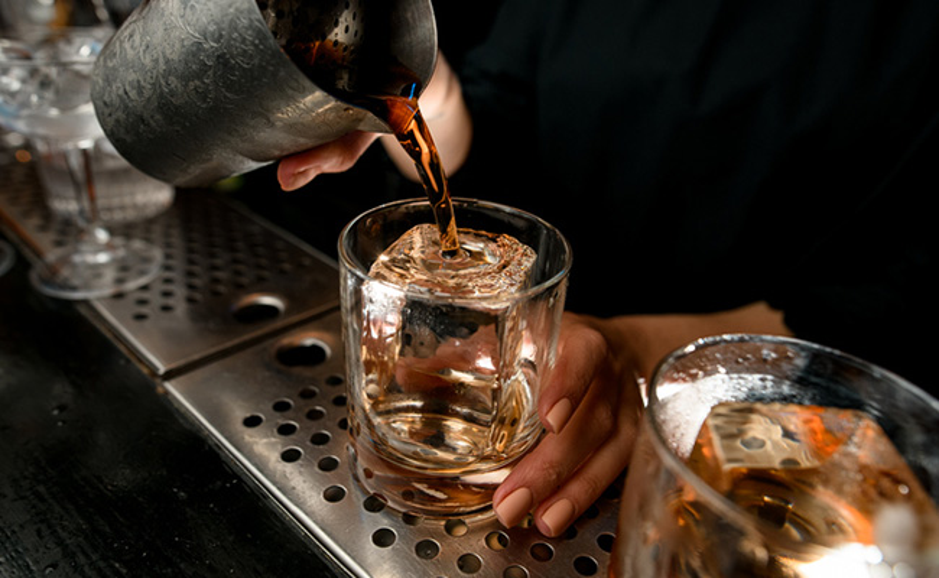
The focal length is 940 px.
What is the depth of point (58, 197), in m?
0.567
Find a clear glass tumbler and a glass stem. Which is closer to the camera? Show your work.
Clear glass tumbler: at (447, 361), depth ≈ 33.1 cm
Glass stem: at (85, 194), depth ≈ 52.1 cm
Comparison: 33.1 < 52.1
Closer to the camera: clear glass tumbler
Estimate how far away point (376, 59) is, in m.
0.372
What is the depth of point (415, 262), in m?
0.354
